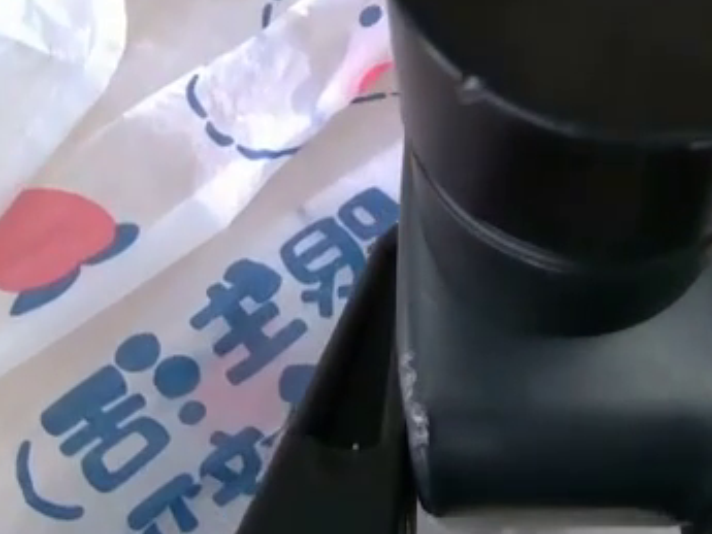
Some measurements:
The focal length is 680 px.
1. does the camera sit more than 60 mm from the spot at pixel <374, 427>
yep
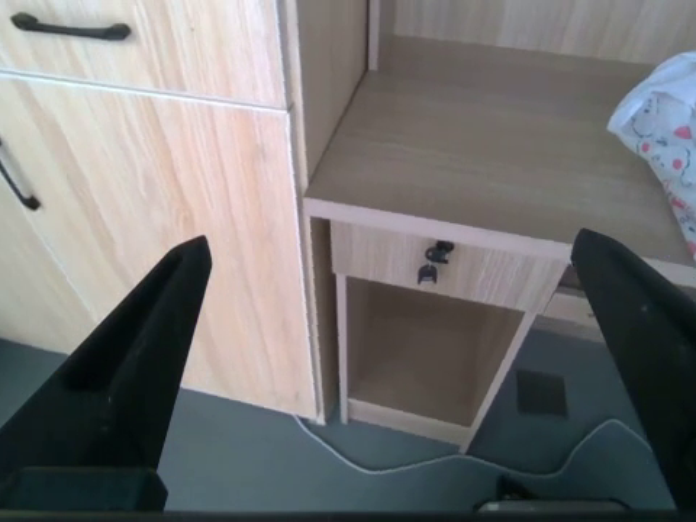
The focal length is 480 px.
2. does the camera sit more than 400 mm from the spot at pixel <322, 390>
yep
